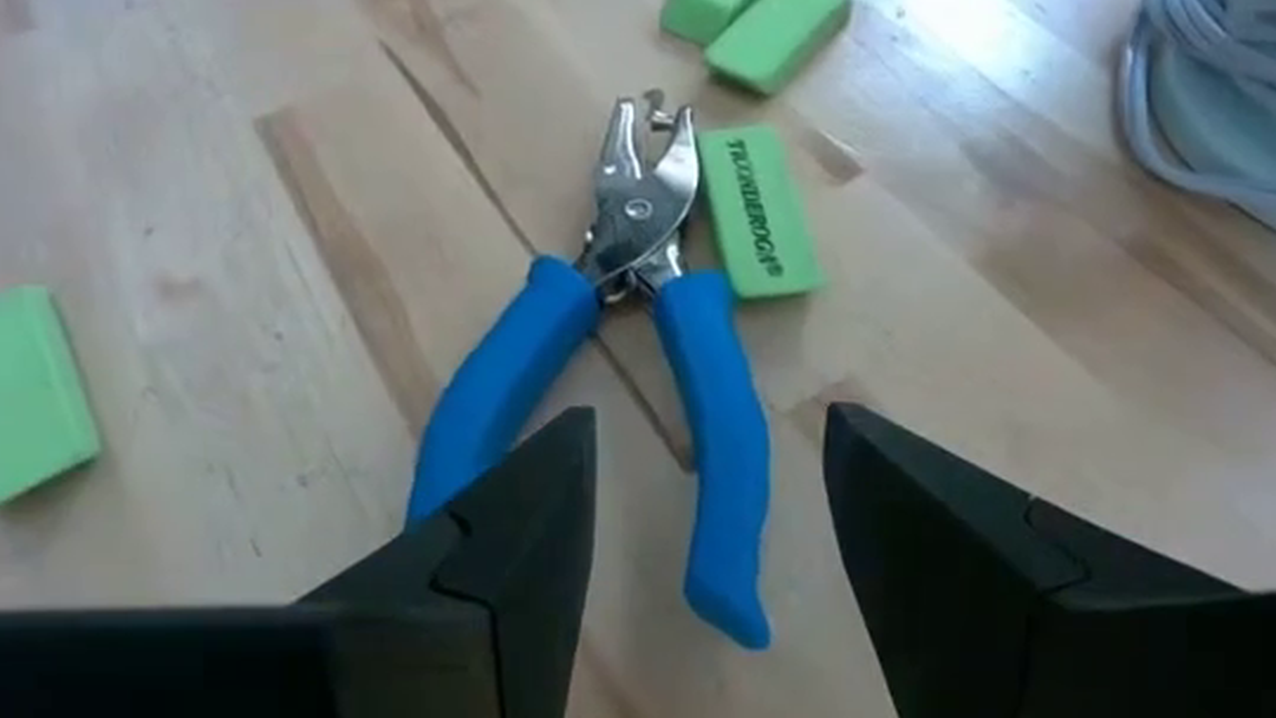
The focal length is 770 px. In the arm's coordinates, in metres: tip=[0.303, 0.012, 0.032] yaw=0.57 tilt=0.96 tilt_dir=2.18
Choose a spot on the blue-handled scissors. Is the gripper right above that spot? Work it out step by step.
Blue-handled scissors: at (712, 405)
Spot straight below the gripper: (723, 514)
Gap right in the picture ≈ 0.000 m
Gap up in the picture ≈ 0.022 m
Picture right, in the arm's axes = (cos(yaw), sin(yaw)) = (cos(0.57), sin(0.57)) = (0.842, 0.540)
Picture up, in the arm's axes = (-sin(yaw), cos(yaw)) = (-0.540, 0.842)
Move = gap right × picture right + gap up × picture up = 0.000 × (0.842, 0.540) + 0.022 × (-0.540, 0.842) = (-0.012, 0.019) m
Target = tip + move = (0.303, 0.012) + (-0.012, 0.019) = (0.291, 0.031) m
Distance to move = √((-0.012)² + 0.019²) = 0.022 m
Lined up (within 0.02 m)? 0.022 ≥ 0.02, so no
